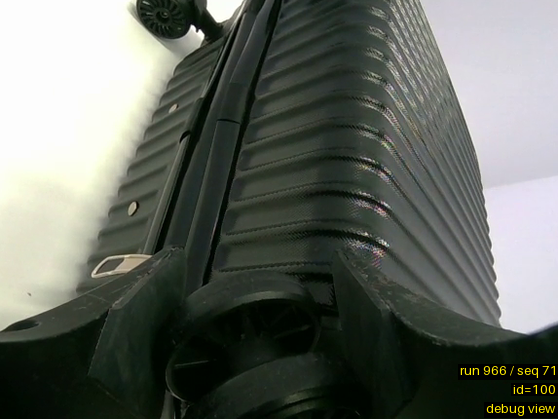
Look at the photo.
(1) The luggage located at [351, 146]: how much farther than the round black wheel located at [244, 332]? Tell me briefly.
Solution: Around 2.7 in deeper.
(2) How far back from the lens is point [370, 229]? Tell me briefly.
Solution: The depth is 6.4 in.
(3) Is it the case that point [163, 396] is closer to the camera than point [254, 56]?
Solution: yes
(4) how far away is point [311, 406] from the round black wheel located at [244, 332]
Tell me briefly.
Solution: I get 1.3 in.
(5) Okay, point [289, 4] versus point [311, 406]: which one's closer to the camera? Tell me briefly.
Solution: Point [311, 406] is closer to the camera.
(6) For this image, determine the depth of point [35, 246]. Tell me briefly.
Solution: Depth: 10.0 in.
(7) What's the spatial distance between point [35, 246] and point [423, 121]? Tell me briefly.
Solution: About 10.9 in, straight-line.
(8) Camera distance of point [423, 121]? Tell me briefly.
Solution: 10.1 in from the camera.
